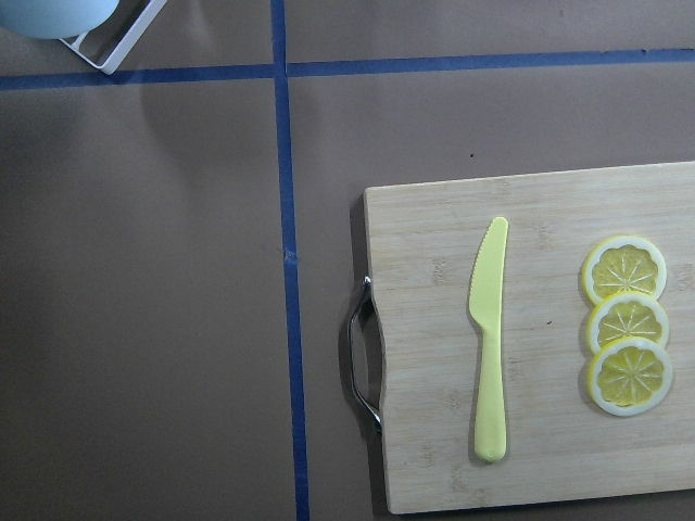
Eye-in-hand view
- Could you estimate how far point x=27, y=168 is from the camera?
- That's 14.2 inches.
- How far does point x=312, y=135 lie from the point of view of this shot?
- 14.3 inches.
- What depth does the camera see point x=678, y=38 at?
- The camera is 14.4 inches from point x=678, y=38.
- How far is point x=546, y=427 from me, looking through this camera?
- It's 14.1 inches away.
- Straight-line distance, point x=61, y=129 to point x=678, y=38?
- About 17.8 inches apart.
